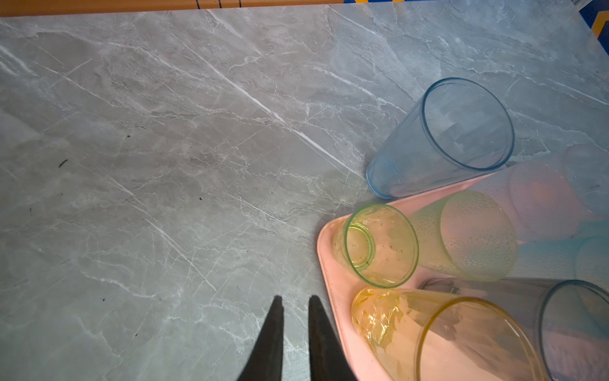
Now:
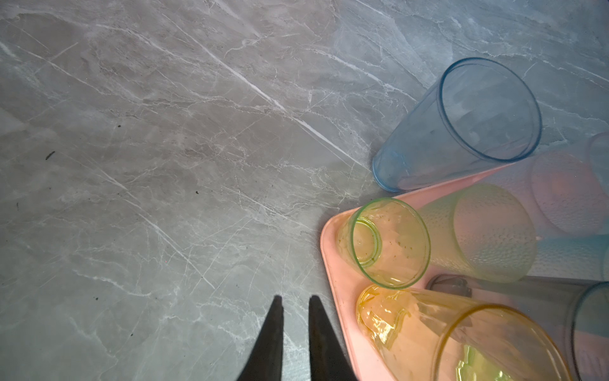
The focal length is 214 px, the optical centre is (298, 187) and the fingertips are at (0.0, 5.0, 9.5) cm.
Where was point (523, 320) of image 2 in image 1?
[497, 312]
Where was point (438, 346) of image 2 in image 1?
[420, 335]
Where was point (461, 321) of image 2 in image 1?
[442, 311]
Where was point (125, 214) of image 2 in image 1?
[132, 219]
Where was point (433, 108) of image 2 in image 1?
[417, 121]
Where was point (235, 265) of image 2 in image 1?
[235, 268]
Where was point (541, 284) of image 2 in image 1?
[518, 281]
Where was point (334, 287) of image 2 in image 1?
[330, 289]
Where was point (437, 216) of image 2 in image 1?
[426, 222]
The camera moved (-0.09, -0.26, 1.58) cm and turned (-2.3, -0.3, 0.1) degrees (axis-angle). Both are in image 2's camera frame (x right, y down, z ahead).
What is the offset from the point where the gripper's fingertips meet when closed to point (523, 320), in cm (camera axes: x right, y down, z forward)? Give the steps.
In image 1: (497, 312)
Lens distortion: small
Without the rotation = (497, 312) rotated by (2.3, 0.3, -0.1) degrees = (495, 301)
Parallax in x = 495 − 523 = -28 px
Pixels from centre = 495 − 298 = 197 px
Depth = (focal length × move right − pixels from centre × move ahead) ÷ parallax = (214 × (-0.09) − 197 × 1.58) ÷ (-28) = (-19.26 − 311.26) ÷ (-28) = -330.52 ÷ (-28) = 11.8 cm
Right of the camera ≈ 12.5 cm
Down from the camera ≈ 6.9 cm
Offset = (right, down, depth) − fingertips = (12.5, 6.9, 11.8) − (0.0, 5.0, 9.5) = (12.5, 1.9, 2.3) cm
If I closed now, would that point be between the fingertips? no
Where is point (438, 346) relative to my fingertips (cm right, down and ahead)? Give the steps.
In image 1: (420, 335)
Lens distortion: small
Without the rotation = (420, 335) rotated by (2.3, 0.3, -0.1) degrees = (419, 323)
Parallax in y = 323 − 346 = -23 px
Pixels from centre = 323 − 187 = 136 px
Depth = (focal length × move down − pixels from centre × move ahead) ÷ parallax = (214 × (-0.26) − 136 × 1.58) ÷ (-23) = (-55.64 − 214.88) ÷ (-23) = -270.52 ÷ (-23) = 11.8 cm
Right of the camera ≈ 7.8 cm
Down from the camera ≈ 8.3 cm
Offset = (right, down, depth) − fingertips = (7.8, 8.3, 11.8) − (0.0, 5.0, 9.5) = (7.8, 3.3, 2.3) cm
If I closed now, would that point be between the fingertips? no
